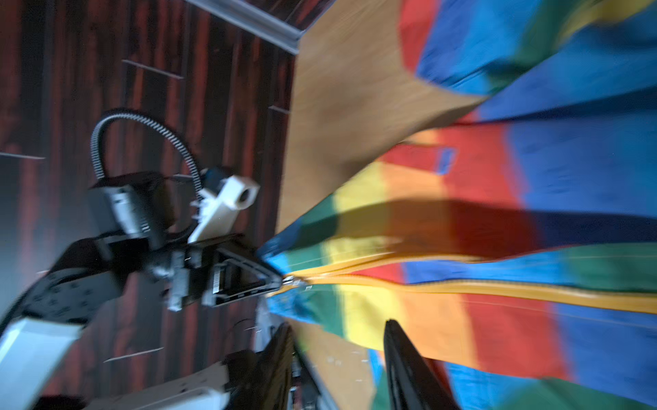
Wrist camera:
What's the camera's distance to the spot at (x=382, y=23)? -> About 35.9 centimeters from the camera.
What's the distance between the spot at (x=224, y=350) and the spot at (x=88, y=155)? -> 62.2 centimeters
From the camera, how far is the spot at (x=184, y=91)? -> It's 58.6 centimeters away.
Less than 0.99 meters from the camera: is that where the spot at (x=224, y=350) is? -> Yes
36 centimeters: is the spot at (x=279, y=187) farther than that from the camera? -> Yes
